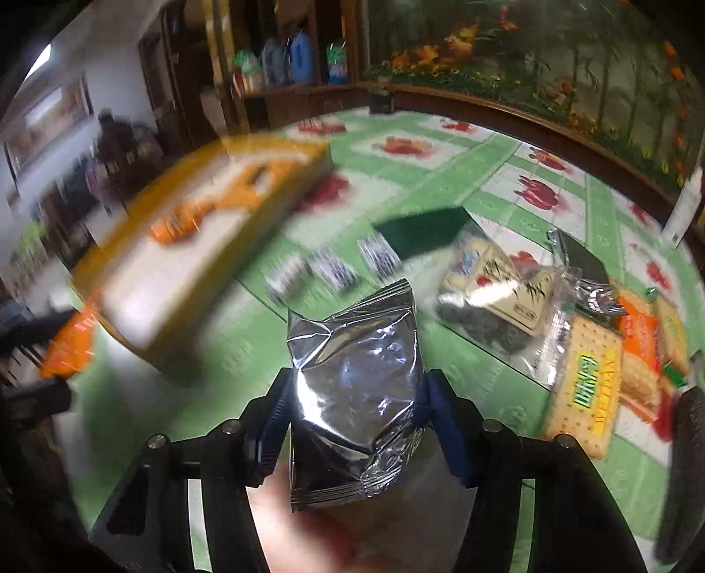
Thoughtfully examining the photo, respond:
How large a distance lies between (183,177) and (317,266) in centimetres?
27.0

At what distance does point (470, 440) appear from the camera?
0.068 metres

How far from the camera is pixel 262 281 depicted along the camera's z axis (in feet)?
0.649

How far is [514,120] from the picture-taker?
2.573 ft

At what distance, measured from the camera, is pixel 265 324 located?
17.4 cm

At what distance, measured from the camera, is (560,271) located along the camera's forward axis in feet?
0.512

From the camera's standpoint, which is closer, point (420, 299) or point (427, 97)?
point (420, 299)

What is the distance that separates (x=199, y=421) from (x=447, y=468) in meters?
0.142

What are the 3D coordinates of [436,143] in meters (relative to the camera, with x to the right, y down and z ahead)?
(0.124, -0.257, 0.370)

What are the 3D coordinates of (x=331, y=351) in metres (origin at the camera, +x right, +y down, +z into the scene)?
(-0.012, 0.020, 0.111)

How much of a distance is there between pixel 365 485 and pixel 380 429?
0.026 meters

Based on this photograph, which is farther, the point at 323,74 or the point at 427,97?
the point at 323,74

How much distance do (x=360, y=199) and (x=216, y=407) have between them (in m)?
0.225

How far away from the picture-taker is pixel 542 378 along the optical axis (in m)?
0.137

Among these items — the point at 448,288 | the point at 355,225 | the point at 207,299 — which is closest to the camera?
the point at 448,288

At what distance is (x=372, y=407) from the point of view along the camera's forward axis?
0.322 feet

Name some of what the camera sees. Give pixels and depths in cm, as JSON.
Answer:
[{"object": "green tablecloth", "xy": [441, 185], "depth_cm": 27.7}]

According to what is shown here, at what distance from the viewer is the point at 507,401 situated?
13.2 centimetres
